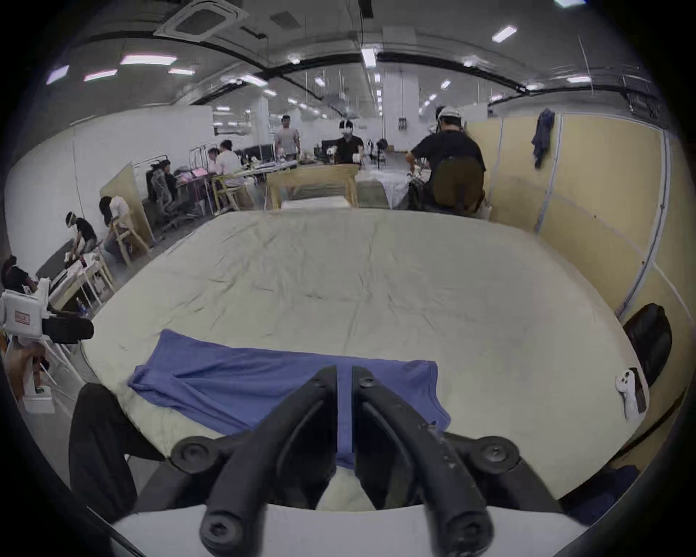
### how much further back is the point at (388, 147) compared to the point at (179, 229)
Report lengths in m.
2.48

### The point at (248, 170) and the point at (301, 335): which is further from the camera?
point at (248, 170)

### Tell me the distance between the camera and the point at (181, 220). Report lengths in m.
2.85

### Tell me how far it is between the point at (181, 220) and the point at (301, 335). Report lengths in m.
4.04

